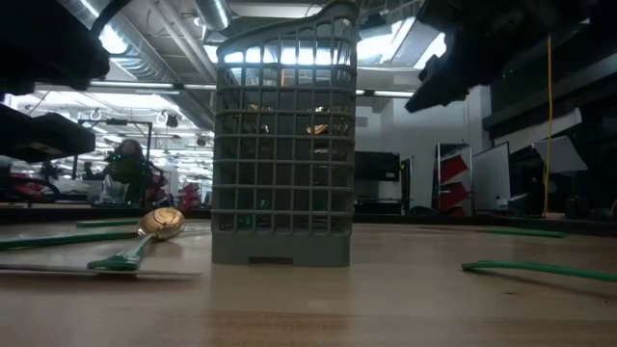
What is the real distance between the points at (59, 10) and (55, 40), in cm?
1.5
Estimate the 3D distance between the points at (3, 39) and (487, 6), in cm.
37.0
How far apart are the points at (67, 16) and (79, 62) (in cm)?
2.3
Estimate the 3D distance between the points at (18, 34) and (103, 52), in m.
0.052
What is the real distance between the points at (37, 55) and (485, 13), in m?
0.356
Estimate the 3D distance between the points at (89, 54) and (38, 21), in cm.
3.1
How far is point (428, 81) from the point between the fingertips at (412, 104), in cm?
2.7
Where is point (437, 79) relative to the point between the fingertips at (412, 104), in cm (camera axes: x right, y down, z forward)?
1.8, -2.0, -1.8
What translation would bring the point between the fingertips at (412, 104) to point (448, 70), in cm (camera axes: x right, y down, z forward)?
2.9, -2.9, -1.9
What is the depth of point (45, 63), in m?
0.167
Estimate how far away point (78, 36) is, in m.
0.174
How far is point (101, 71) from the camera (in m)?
0.197
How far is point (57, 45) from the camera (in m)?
0.163
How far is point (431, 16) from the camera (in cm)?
34.8
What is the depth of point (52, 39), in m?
0.160
